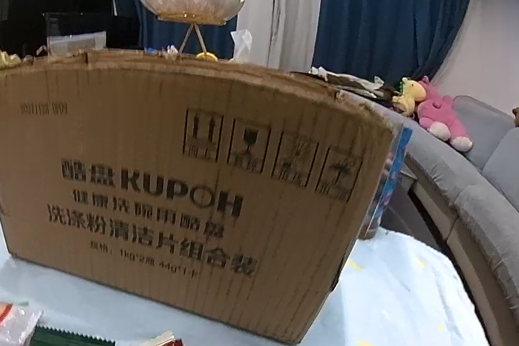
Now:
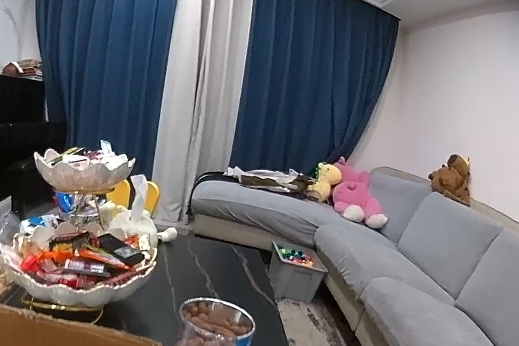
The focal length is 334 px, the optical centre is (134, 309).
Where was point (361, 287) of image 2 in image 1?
[455, 193]
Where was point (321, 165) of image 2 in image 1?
[405, 80]
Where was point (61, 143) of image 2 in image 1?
[134, 37]
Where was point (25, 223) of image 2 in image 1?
hidden
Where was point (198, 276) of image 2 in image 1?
hidden
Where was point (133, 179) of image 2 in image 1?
[234, 33]
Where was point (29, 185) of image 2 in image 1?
hidden
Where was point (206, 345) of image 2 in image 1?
hidden
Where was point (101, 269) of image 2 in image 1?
hidden
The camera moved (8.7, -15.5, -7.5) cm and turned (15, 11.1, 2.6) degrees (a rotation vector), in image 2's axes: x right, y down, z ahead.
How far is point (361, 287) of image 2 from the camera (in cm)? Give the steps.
Match in image 1: (455, 193)
Lens distortion: too large to triangulate
Depth by eye ~ 107.8 cm
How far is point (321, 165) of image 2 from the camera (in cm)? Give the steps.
Match in image 1: (405, 80)
Lens distortion: too large to triangulate
Depth by eye ~ 203.9 cm
